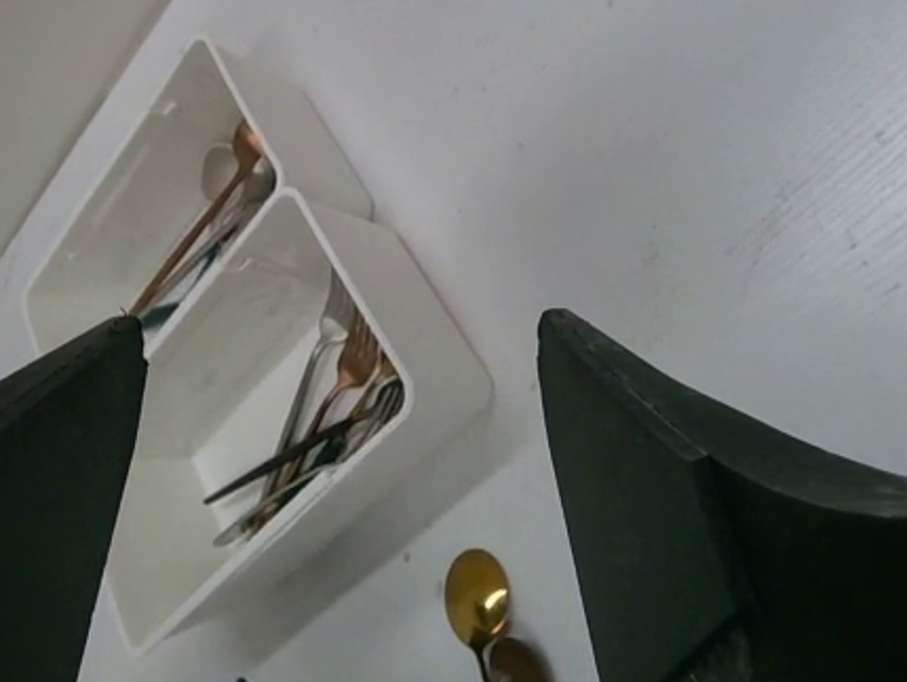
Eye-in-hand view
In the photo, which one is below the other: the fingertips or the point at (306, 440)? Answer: In the photo, the point at (306, 440) is below the fingertips.
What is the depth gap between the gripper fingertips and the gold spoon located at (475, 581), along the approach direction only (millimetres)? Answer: About 55 mm along the axis.
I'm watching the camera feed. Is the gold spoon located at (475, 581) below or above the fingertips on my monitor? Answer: In the 2D image, the gold spoon located at (475, 581) is below the fingertips.
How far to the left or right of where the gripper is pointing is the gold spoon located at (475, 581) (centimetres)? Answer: 6.2 cm right, more or less.
